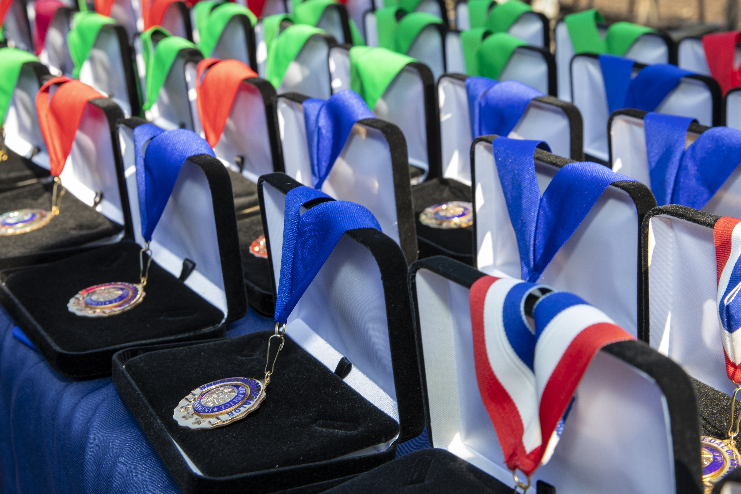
nearer the camera, the medal hanging from ribbon at (290,288) or the red ribbon at (61,116)	the medal hanging from ribbon
depth to point (306,318)	27 inches
the medal hanging from ribbon at (290,288) / the gold medal pendant at (226,396) distance	3 inches
closer to viewer the red white and blue striped ribbon at (532,362) vs the open medal box lid at (582,252)	the red white and blue striped ribbon
foreground pick, point (434,132) vs the gold medal pendant at (226,396)	the gold medal pendant at (226,396)
depth at the royal blue neck ribbon at (549,208)	25 inches
